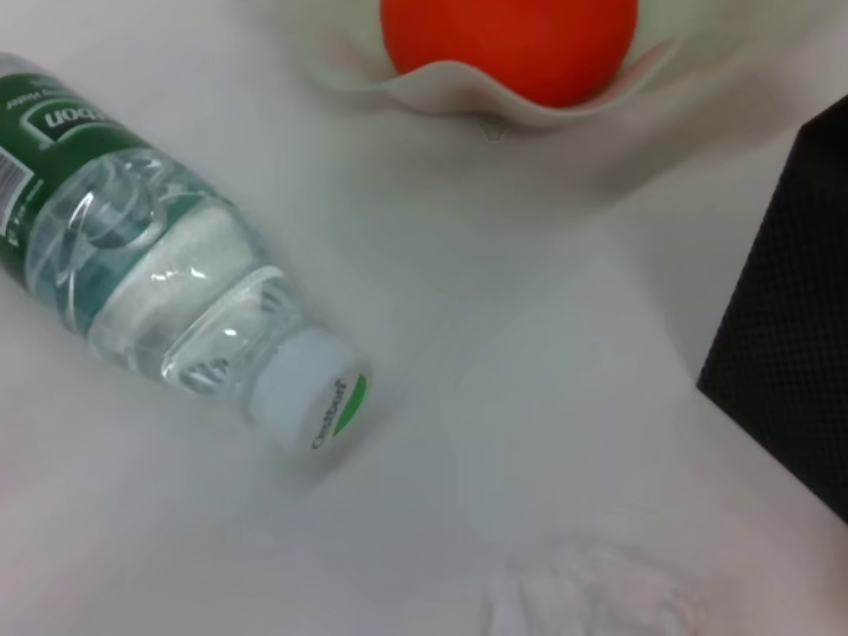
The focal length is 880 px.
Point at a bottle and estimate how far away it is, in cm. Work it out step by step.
Pixel: (148, 263)
Endpoints: (65, 326), (198, 178)
Size in the image = sqrt((198 - 65)^2 + (326 - 178)^2) = 199 px
True size: about 5.7 cm
Distance = focal length * true size / size in the image = 880 * 5.7 / 199 = 25.2 cm
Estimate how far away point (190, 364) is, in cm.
24.3
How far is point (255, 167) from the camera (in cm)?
32.7
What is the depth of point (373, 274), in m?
0.296
